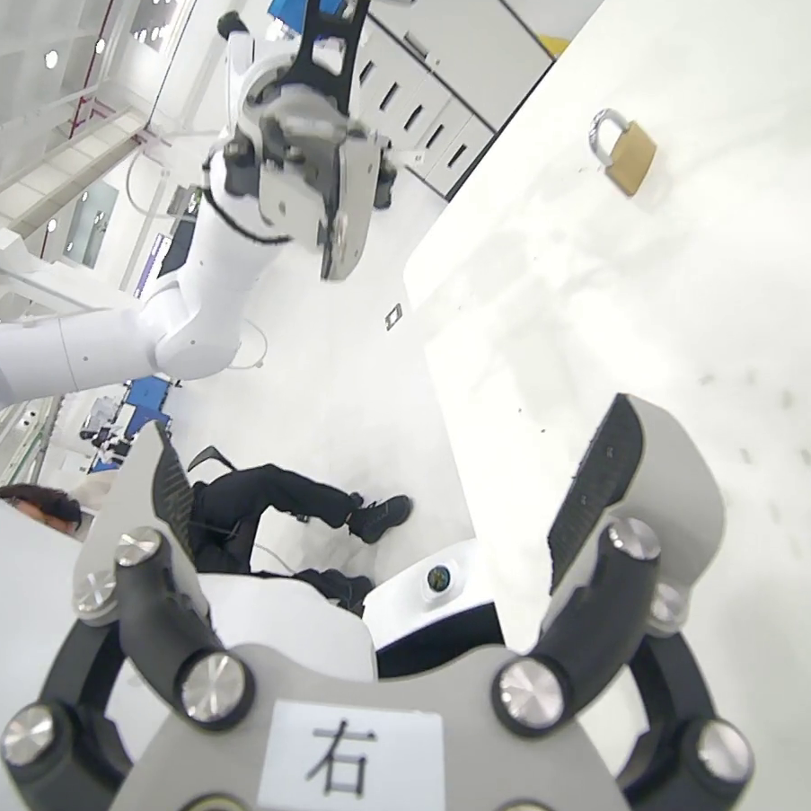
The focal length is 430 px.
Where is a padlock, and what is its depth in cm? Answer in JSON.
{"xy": [627, 154], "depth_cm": 32.5}
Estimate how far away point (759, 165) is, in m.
0.25
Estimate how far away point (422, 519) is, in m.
1.56
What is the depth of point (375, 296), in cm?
268.8
